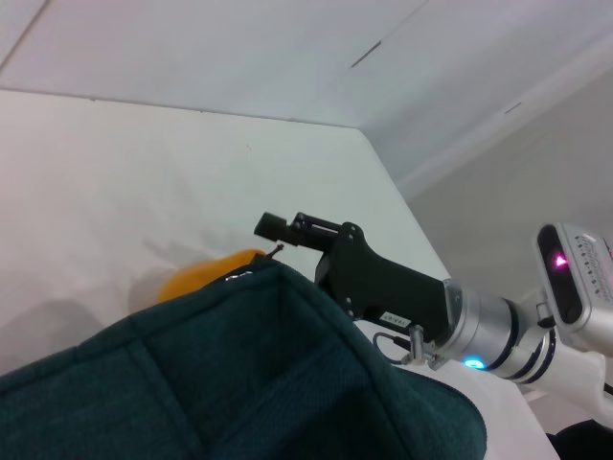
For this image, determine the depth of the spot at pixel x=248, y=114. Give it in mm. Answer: Its depth is about 662 millimetres.
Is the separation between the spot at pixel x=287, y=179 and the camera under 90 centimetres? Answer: yes
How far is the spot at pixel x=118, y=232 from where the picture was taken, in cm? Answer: I'd say 43.5 centimetres.
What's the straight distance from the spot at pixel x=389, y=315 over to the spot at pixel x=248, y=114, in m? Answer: About 0.344 metres.
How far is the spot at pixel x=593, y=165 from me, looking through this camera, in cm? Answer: I'd say 136.7 centimetres.
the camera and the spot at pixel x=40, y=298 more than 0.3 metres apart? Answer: yes
